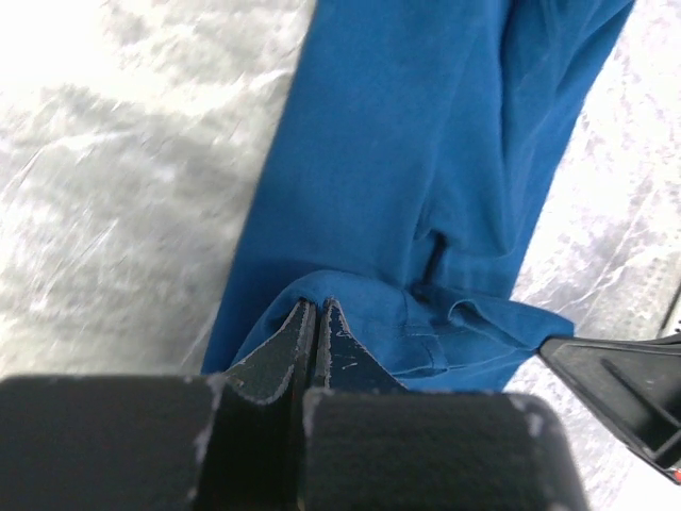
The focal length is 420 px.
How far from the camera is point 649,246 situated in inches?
17.28

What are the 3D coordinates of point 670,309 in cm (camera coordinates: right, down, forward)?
(42.5, 6.5, 52.6)

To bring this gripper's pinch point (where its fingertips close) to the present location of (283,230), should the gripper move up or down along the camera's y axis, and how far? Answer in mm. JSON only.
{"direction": "up", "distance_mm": 31}

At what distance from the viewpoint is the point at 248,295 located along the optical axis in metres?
0.195

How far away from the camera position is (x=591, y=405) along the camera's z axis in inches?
9.62

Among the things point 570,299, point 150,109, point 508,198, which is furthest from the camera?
point 570,299

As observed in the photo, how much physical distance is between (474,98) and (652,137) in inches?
10.67

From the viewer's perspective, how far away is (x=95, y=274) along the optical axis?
0.162 m

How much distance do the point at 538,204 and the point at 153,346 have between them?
26.1 cm

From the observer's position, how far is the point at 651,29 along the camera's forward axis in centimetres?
32.2

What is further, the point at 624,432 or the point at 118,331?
the point at 624,432

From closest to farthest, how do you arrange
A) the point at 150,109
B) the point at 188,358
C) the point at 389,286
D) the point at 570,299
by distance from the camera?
1. the point at 150,109
2. the point at 188,358
3. the point at 389,286
4. the point at 570,299

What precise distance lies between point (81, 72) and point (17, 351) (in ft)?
0.345

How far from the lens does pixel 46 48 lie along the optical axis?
135mm

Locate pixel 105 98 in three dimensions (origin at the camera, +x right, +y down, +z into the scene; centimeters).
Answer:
(-8.3, -5.7, 14.8)

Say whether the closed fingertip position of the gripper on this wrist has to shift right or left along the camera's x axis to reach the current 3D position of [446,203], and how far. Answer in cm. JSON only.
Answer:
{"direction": "right", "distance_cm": 6.4}

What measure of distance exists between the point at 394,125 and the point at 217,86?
84 millimetres

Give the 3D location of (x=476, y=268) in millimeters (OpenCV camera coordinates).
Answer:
(89, 7, 269)

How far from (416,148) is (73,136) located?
0.484 feet

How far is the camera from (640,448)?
229 mm

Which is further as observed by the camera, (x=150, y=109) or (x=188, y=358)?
(x=188, y=358)

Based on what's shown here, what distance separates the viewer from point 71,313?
0.161 metres

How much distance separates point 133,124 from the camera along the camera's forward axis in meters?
0.154

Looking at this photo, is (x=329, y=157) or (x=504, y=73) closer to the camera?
(x=329, y=157)

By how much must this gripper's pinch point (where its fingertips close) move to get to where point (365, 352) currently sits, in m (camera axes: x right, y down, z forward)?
(0.012, 0.004, -0.055)

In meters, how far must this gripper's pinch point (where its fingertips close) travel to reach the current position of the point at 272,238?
0.056

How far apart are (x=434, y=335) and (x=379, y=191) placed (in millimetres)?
82
